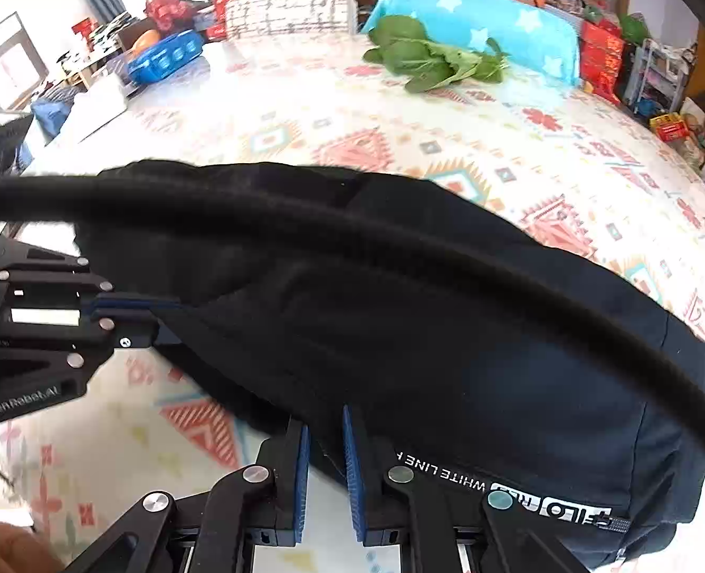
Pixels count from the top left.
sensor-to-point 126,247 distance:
20.9 cm
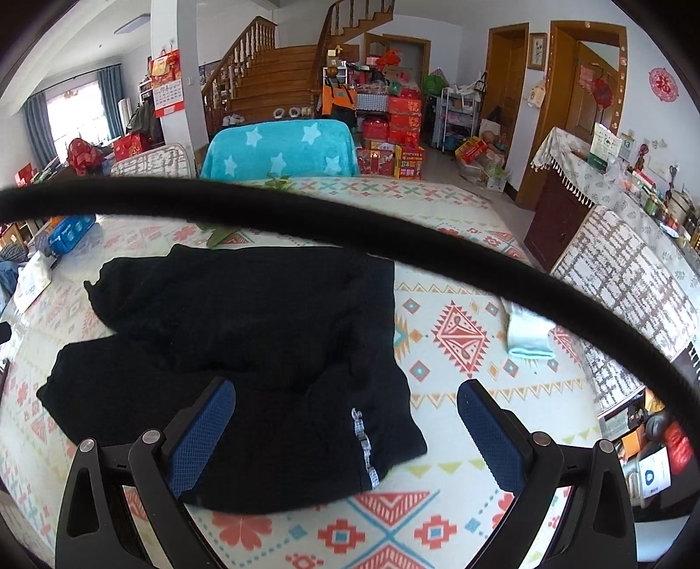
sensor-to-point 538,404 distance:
23.0 cm
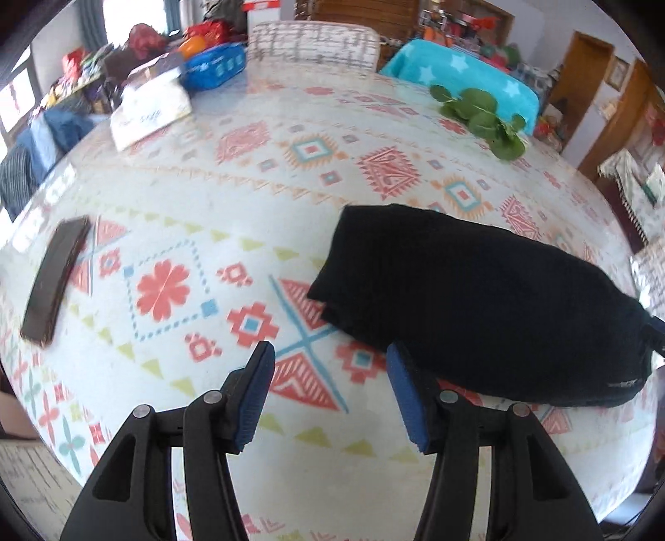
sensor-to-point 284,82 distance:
39.6 cm
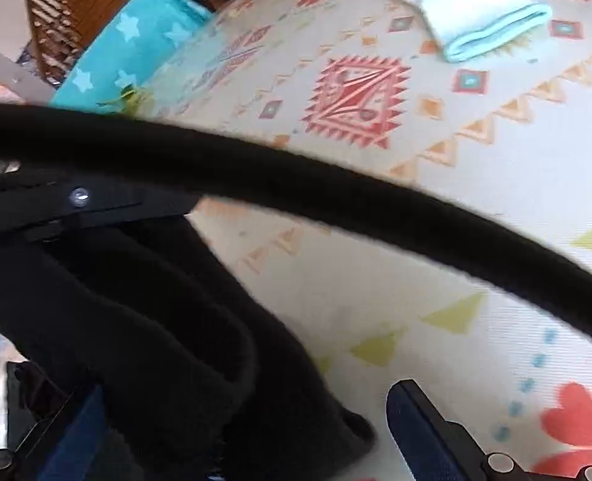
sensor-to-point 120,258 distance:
10.3 cm
